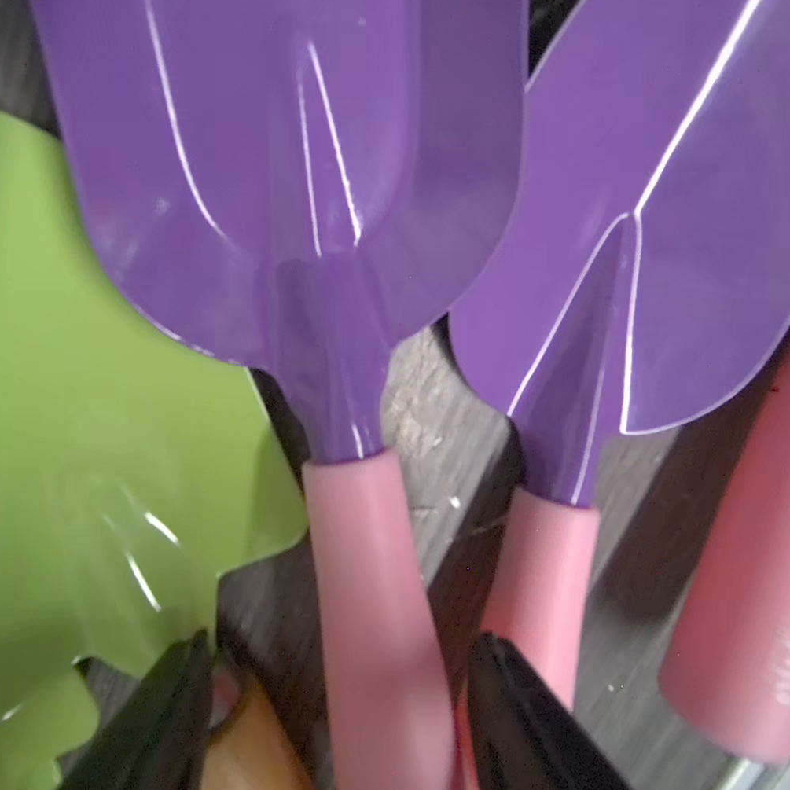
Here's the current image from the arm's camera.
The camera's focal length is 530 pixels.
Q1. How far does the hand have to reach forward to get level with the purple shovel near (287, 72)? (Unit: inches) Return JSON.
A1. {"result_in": 1.2}

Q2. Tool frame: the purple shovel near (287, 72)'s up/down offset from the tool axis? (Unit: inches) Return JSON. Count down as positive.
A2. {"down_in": -3.6}

